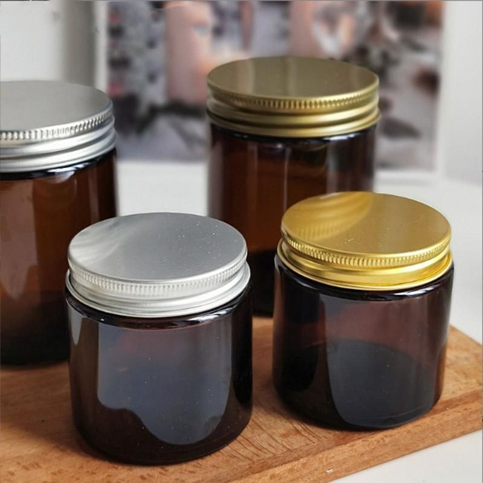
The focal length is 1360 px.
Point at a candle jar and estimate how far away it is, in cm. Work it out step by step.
Location: (284, 145)
Opposite edges: (253, 308), (322, 60)
Apparent size = sqrt((322 - 253)**2 + (308 - 60)**2) = 257 px
Actual size ~ 11.8 cm
Depth = focal length * actual size / apparent size = 1360 * 11.8 / 257 = 62.4 cm
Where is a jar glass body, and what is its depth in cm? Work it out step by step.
Location: (279, 186)
Opposite edges: (230, 223), (373, 127)
Apparent size = sqrt((373 - 230)**2 + (223 - 127)**2) = 172 px
Actual size ~ 7.9 cm
Depth = focal length * actual size / apparent size = 1360 * 7.9 / 172 = 62.5 cm
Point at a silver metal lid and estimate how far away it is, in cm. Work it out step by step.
Location: (157, 264)
Opposite edges: (70, 267), (246, 262)
Apparent size = sqrt((246 - 70)**2 + (267 - 262)**2) = 176 px
Actual size ~ 6.9 cm
Depth = focal length * actual size / apparent size = 1360 * 6.9 / 176 = 53.3 cm
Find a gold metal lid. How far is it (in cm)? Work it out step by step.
Location: (366, 241)
Opposite edges: (282, 236), (448, 247)
Apparent size = sqrt((448 - 282)**2 + (247 - 236)**2) = 166 px
Actual size ~ 6.8 cm
Depth = focal length * actual size / apparent size = 1360 * 6.8 / 166 = 55.7 cm
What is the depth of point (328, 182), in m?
0.621
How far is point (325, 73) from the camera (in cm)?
65.0
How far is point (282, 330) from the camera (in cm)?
57.1
